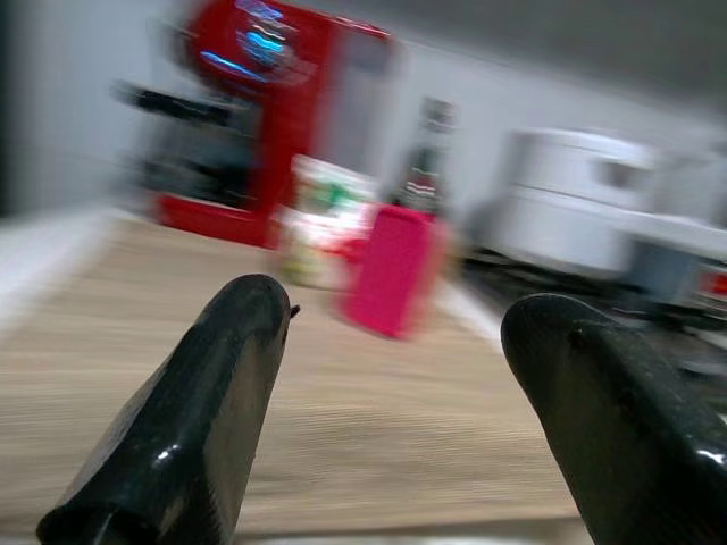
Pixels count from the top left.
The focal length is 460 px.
point (501, 274) vs point (18, 370) closest = Point (18, 370)
depth to point (216, 81) = 51 cm
d(point (216, 81), point (469, 325)) = 38 cm
